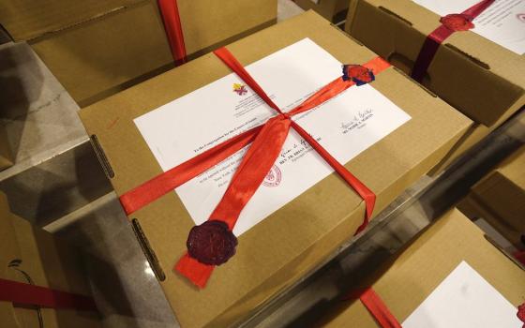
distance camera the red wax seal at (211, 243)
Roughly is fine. 366 mm
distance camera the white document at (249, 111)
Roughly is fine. 453 mm
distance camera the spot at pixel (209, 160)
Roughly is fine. 409 mm
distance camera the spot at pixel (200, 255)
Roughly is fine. 362 mm
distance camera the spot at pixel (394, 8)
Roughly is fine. 560 mm
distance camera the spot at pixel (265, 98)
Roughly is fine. 457 mm
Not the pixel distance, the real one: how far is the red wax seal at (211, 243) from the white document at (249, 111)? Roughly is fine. 170 mm
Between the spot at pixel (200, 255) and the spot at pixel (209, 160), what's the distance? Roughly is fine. 104 mm
